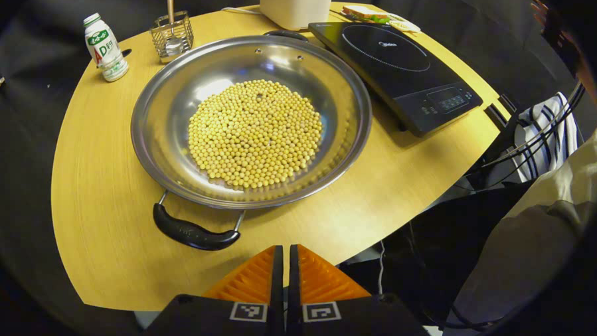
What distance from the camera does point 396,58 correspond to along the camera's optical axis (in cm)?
33.0

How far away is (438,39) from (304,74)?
1.32 metres

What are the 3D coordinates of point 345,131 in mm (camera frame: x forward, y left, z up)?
(240, -55, 48)

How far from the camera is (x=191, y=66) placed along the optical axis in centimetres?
24.5

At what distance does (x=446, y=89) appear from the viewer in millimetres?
305

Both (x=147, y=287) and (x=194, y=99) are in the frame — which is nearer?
(x=147, y=287)

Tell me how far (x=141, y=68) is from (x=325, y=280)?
1.767 ft

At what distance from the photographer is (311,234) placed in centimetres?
22.3

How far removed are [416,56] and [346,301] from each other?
19.32 inches

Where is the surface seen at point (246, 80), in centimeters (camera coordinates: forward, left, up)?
(29.1, 7.8, 15.0)

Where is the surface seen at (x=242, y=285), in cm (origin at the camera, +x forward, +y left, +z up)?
(9.5, 2.8, -7.2)

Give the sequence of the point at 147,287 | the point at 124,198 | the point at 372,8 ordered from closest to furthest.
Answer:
1. the point at 147,287
2. the point at 124,198
3. the point at 372,8

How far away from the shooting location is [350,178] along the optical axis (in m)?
0.26

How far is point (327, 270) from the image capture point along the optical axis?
11.3 cm

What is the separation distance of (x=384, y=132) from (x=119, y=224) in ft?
1.32

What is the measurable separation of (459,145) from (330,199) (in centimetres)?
28.0

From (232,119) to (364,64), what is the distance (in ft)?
0.79

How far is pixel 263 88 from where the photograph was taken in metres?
0.29

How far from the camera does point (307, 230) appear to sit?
225 mm

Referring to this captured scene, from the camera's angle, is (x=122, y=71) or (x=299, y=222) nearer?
(x=299, y=222)

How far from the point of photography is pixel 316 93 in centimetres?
28.1

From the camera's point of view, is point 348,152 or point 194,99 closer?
point 348,152

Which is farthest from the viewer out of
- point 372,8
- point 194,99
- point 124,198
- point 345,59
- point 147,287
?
point 372,8
